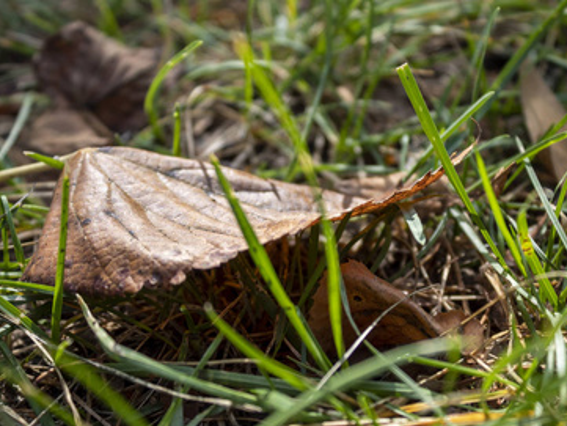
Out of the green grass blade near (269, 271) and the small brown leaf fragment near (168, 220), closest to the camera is the green grass blade.
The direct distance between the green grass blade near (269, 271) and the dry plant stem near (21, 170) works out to 74 millimetres.
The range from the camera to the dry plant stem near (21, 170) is 185 millimetres.
